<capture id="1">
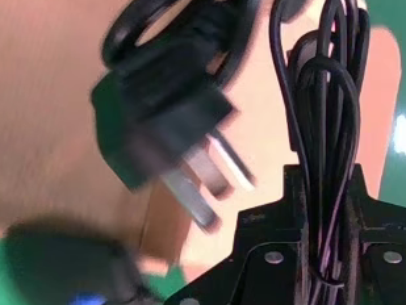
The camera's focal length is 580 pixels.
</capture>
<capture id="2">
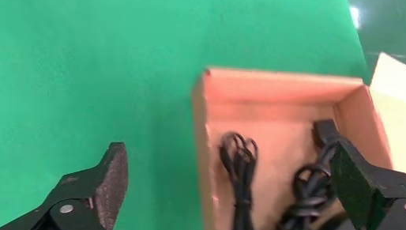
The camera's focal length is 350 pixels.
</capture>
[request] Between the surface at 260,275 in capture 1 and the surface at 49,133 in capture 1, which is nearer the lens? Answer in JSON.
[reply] {"value": "surface at 260,275 in capture 1"}
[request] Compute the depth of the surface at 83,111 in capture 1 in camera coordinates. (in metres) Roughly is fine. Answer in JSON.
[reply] {"value_m": 0.41}
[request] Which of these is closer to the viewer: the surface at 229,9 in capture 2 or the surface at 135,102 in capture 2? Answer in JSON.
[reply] {"value": "surface at 135,102 in capture 2"}
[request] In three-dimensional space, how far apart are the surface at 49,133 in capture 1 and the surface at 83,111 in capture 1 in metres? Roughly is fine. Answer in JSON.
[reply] {"value_m": 0.03}
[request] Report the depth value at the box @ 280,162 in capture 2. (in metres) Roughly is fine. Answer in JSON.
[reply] {"value_m": 0.34}
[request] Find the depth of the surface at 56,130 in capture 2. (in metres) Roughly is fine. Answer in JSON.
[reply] {"value_m": 0.30}
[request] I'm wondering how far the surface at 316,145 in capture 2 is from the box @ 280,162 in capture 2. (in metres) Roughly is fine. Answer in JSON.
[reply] {"value_m": 0.05}
